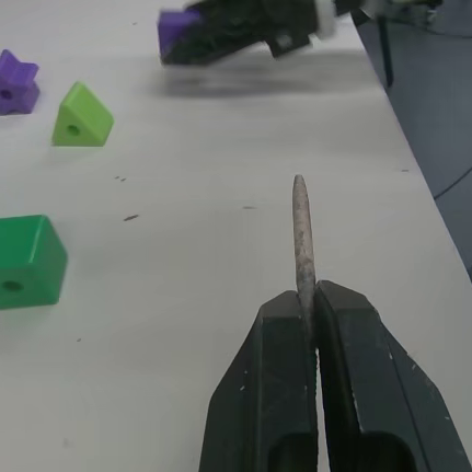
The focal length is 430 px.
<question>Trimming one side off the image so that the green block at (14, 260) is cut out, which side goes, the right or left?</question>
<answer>Left</answer>
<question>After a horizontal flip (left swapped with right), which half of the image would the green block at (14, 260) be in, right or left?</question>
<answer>Right</answer>
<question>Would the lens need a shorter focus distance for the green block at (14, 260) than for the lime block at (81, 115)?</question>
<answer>Yes</answer>
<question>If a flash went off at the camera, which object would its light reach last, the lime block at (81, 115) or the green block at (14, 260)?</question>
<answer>The lime block</answer>
